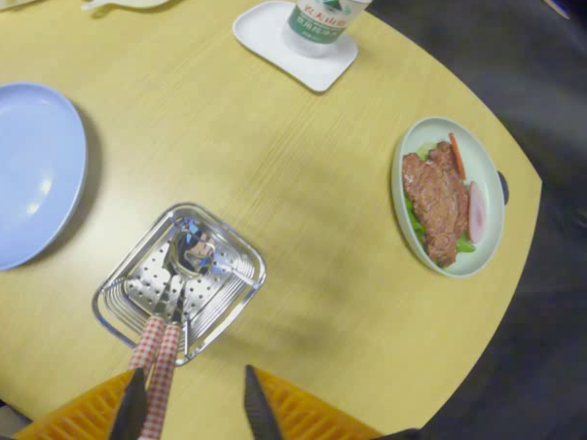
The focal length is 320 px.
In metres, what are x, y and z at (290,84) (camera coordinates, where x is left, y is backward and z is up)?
(-0.006, -0.327, 0.172)

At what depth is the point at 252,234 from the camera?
30.5cm

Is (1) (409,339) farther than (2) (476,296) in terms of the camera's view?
No

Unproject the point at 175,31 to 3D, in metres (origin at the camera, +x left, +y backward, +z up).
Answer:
(0.113, -0.291, 0.257)

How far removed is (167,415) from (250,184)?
293 millimetres

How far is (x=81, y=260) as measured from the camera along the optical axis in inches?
9.79

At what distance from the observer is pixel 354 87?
351 mm

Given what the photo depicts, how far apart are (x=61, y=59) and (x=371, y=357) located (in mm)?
538

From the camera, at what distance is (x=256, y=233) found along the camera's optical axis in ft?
1.006

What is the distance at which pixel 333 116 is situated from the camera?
34.0 centimetres

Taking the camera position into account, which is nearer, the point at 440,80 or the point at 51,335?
the point at 51,335

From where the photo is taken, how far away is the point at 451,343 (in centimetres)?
38.0

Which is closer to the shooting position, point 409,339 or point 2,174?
point 2,174

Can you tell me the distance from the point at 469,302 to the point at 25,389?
57.8 centimetres

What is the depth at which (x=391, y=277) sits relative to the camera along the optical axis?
1.151 ft

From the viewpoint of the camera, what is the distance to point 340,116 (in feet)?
1.123

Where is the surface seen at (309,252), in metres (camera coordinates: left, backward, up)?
(-0.016, -0.321, -0.037)

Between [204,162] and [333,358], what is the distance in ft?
0.900

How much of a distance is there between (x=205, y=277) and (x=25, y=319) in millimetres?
199

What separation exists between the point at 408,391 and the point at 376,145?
35.7 centimetres

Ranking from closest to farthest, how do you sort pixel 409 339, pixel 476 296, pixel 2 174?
pixel 2 174
pixel 409 339
pixel 476 296

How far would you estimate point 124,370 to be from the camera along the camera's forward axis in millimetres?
249

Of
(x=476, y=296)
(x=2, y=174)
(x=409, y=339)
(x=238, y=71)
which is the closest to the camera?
(x=2, y=174)
